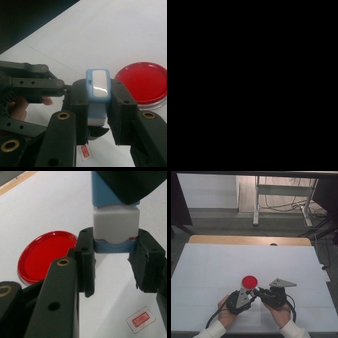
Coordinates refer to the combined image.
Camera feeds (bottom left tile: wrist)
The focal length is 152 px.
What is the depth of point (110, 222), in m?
0.081
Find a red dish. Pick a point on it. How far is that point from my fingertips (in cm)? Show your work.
Where the fingertips would meet: at (109, 247), depth ≈ 10.8 cm
Red dish: at (45, 256), depth ≈ 17.9 cm
Ahead = object depth - fingertip depth = 17.9 - 10.8 = 7.1 cm
Right of the fingertips ≈ -7.2 cm
Down from the fingertips ≈ 0.7 cm
Distance = sqrt(ahead^2 + right^2 + down^2) = sqrt(7.1^2 + (-7.2)^2 + 0.7^2) = 10.1 cm
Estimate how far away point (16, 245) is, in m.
0.225
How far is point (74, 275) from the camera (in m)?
0.063
